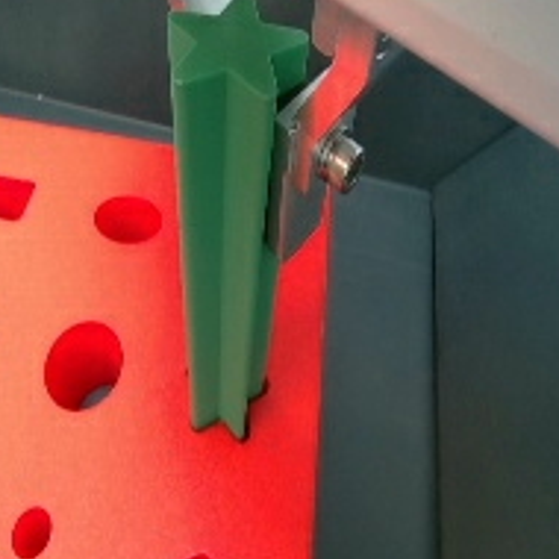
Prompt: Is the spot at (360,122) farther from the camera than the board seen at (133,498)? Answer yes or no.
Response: Yes

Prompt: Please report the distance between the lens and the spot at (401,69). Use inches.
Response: About 12.3 in from the camera.

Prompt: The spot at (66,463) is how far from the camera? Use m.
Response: 0.183 m from the camera.

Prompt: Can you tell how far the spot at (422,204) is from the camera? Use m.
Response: I'd estimate 0.346 m.

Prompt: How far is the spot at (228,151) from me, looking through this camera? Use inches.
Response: It's 4.7 in away.

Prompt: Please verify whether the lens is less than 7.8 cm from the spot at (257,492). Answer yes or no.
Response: No

